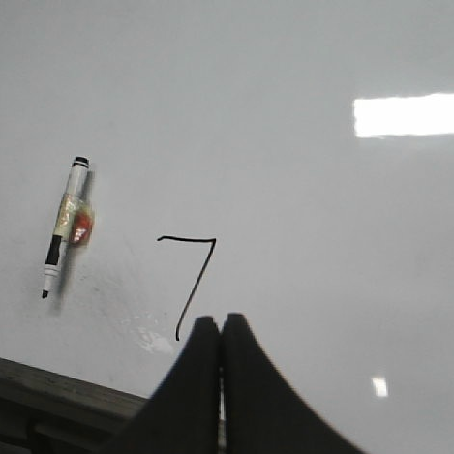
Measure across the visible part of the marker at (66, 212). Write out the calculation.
Actual size ≈ 13.4 cm
Endpoints: (42, 297), (83, 158)
Size in pixels = √((83 − 42)² + (297 − 158)²) = 145 px
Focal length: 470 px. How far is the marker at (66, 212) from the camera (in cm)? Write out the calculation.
Depth = focal length × actual size ÷ size in pixels = 470 × 13.4 ÷ 145 = 43.4 cm
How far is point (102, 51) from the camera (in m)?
0.51
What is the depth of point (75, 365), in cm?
42.0
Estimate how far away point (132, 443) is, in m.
0.07
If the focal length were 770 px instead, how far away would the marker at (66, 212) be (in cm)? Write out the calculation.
Depth = focal length × actual size ÷ size in pixels = 770 × 13.4 ÷ 145 = 71.2 cm
